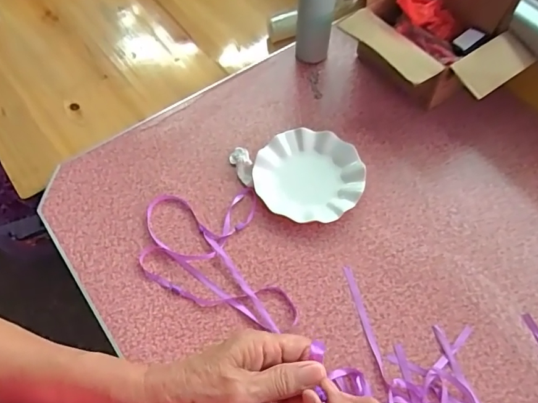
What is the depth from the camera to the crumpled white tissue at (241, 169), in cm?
74.7
